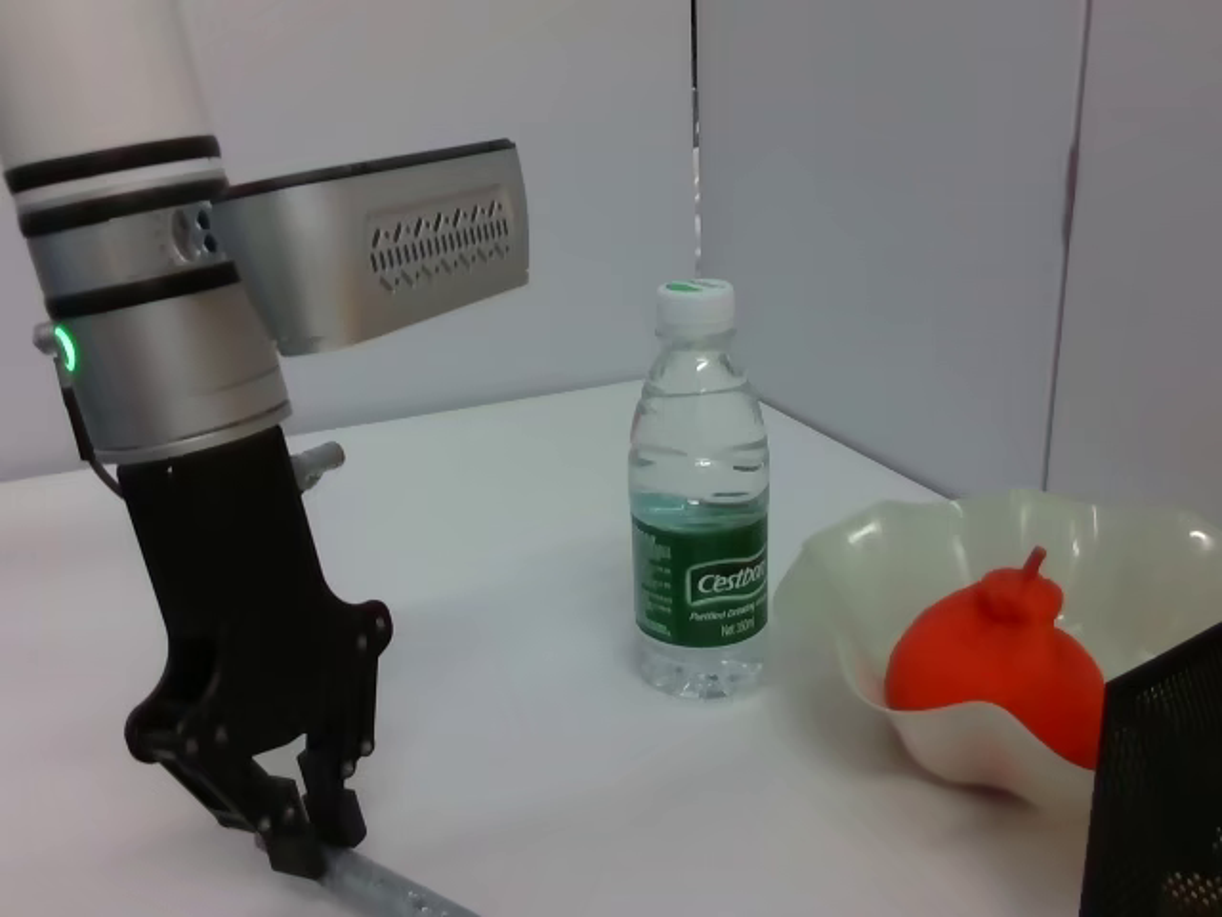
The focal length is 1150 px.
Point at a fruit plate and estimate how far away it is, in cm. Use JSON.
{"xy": [1135, 568], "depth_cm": 52.4}
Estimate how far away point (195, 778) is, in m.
0.343
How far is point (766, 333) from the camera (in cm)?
87.2
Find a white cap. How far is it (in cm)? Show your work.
Position in the image: (694, 306)
Opposite edges: (659, 306), (734, 306)
Span in pixels = 734 − 659 = 75 px
True span ≈ 2.9 cm
Depth = focal length × true span ÷ span in pixels = 1150 × 2.9 ÷ 75 = 44.5 cm
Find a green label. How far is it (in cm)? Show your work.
Position in the image: (701, 583)
Opposite edges: (636, 582), (766, 582)
Span in pixels = 766 − 636 = 130 px
True span ≈ 5.5 cm
Depth = focal length × true span ÷ span in pixels = 1150 × 5.5 ÷ 130 = 48.7 cm
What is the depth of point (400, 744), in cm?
48.0
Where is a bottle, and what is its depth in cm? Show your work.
Position in the image: (697, 459)
Opposite edges: (698, 281), (698, 698)
Span in pixels = 698 − 281 = 417 px
True span ≈ 17.9 cm
Depth = focal length × true span ÷ span in pixels = 1150 × 17.9 ÷ 417 = 49.4 cm
